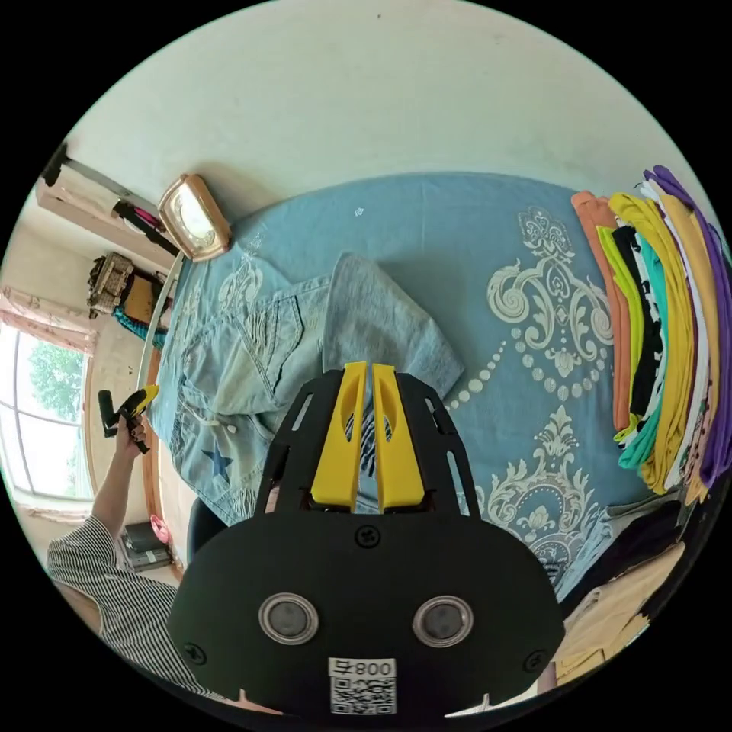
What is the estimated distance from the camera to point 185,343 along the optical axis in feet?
2.284

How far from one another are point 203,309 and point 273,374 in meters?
0.547

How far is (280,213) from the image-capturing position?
1.905 feet

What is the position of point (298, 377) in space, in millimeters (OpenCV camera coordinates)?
(-147, 11, 430)

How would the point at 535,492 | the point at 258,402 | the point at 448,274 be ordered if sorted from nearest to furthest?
the point at 535,492 < the point at 448,274 < the point at 258,402

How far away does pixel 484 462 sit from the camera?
0.282m

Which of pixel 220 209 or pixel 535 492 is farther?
pixel 220 209

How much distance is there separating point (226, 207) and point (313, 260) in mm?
619

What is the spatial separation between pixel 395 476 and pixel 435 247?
427 millimetres

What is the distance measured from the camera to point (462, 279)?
33.9cm

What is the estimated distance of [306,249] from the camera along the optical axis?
0.491 meters

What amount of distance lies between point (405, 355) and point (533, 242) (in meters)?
0.346

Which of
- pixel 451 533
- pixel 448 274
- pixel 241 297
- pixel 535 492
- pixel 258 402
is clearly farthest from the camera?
pixel 241 297

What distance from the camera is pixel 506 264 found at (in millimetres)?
312

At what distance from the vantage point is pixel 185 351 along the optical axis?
2.078ft

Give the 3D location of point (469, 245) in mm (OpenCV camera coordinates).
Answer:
(192, -241, 341)

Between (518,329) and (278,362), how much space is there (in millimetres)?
480

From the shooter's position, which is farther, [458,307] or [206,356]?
[206,356]

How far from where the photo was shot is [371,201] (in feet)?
1.442

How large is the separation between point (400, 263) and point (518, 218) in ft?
0.921

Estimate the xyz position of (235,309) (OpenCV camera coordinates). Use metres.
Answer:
(-0.417, -0.196, 0.574)

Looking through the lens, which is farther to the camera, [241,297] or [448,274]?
[241,297]

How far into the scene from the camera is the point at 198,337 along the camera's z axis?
0.615 metres
